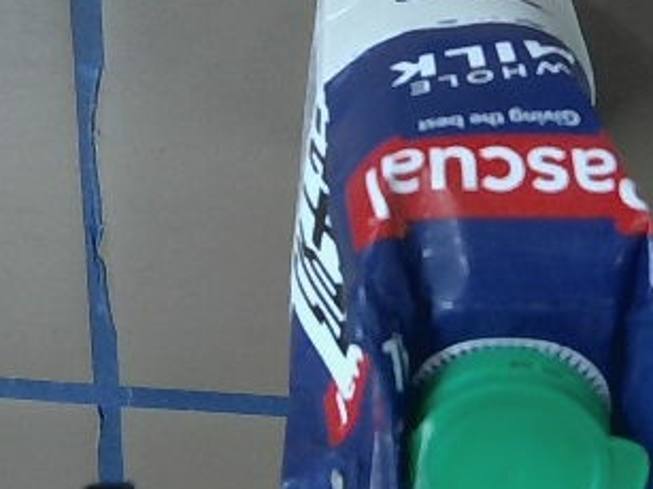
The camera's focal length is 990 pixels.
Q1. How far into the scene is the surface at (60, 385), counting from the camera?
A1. 0.395 meters

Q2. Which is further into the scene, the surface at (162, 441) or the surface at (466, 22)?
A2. The surface at (162, 441)

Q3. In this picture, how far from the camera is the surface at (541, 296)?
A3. 0.150 meters

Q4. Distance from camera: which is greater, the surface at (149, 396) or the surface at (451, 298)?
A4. The surface at (149, 396)

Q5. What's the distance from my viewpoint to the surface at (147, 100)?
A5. 0.329 meters

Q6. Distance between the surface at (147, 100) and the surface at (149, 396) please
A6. 0.126 meters

